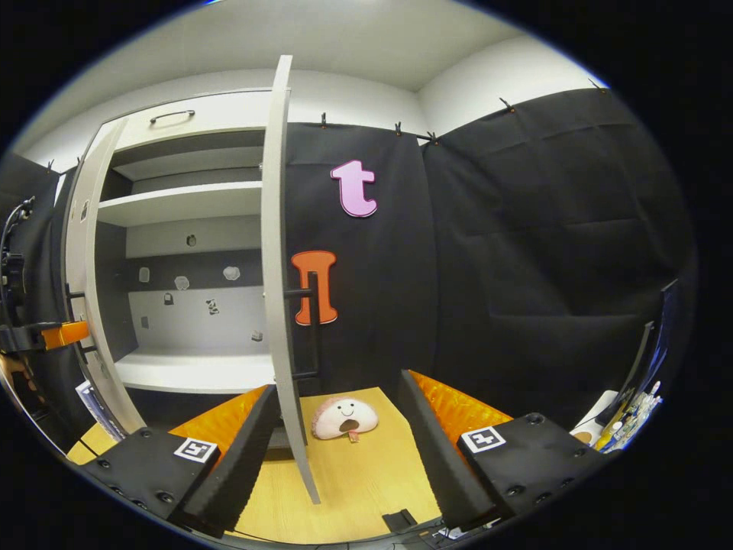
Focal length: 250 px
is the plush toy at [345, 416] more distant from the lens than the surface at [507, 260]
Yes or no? No
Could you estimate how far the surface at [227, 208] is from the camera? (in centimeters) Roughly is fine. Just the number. 57
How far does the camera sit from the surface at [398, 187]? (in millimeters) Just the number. 1104
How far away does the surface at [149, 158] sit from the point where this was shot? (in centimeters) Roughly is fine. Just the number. 38
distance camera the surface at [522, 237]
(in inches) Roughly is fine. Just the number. 33
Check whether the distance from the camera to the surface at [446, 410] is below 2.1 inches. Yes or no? No
